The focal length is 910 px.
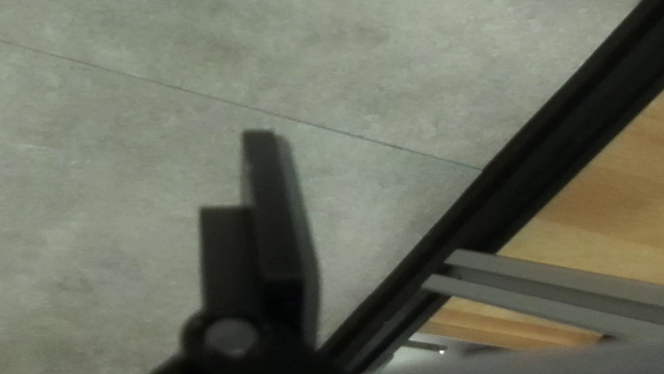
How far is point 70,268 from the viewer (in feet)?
1.26

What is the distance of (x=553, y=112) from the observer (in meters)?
0.37

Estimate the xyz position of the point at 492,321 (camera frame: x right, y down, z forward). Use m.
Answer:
(0.078, 0.067, 0.471)

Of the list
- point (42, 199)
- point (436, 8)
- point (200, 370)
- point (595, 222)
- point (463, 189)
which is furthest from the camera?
point (595, 222)

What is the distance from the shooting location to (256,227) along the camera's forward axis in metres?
0.12

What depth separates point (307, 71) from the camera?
331 millimetres

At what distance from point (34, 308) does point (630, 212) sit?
0.28m

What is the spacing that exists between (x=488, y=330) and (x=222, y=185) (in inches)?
7.08

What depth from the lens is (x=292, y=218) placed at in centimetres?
12.5

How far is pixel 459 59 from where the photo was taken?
343mm

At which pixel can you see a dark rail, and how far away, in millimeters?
(657, 57), 342 millimeters

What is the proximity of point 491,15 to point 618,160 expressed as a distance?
0.12 m

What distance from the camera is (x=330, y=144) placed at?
1.184 ft

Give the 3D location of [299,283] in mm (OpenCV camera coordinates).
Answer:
(-4, 12, 115)

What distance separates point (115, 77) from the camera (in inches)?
12.34

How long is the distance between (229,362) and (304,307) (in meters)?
0.02

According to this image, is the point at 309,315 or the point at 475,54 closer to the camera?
the point at 309,315

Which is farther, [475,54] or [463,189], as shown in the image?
[463,189]
